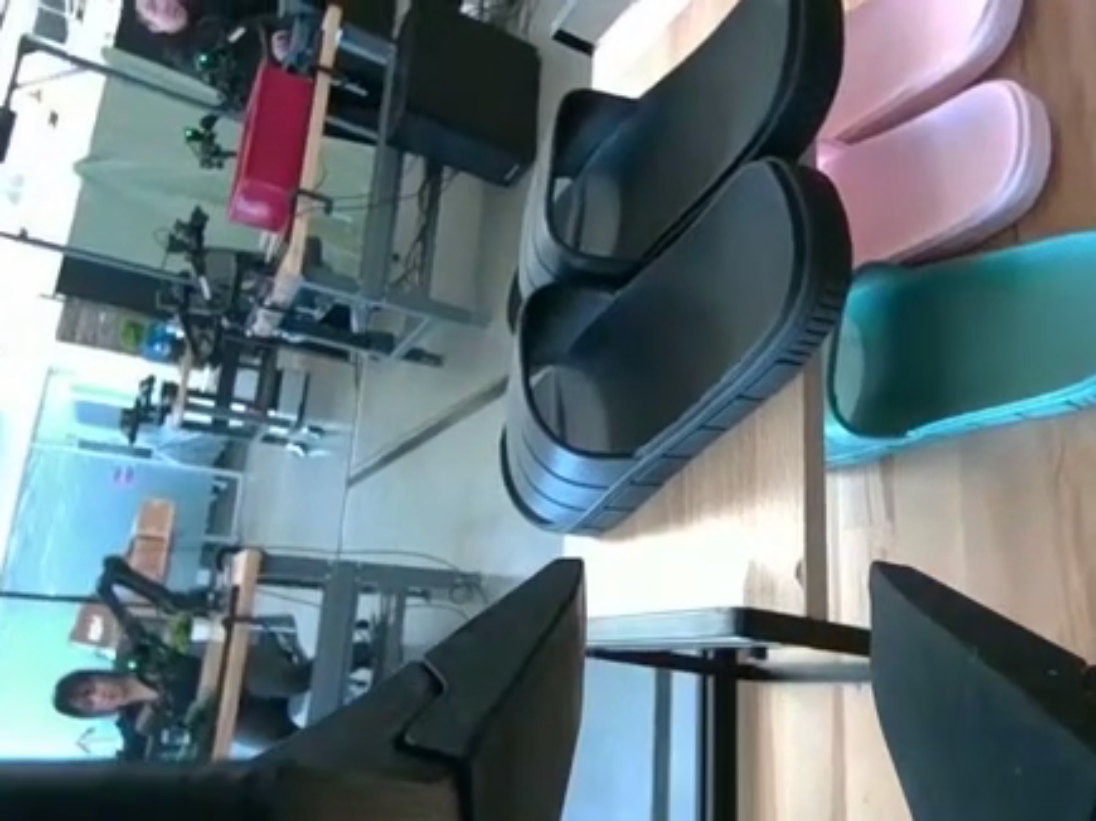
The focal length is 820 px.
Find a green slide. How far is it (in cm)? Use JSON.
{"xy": [1009, 336], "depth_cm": 38.9}
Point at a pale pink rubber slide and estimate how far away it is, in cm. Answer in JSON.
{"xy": [938, 185], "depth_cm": 43.9}
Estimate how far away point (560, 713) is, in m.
0.09
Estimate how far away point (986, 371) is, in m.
0.40
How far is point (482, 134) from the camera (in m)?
3.13
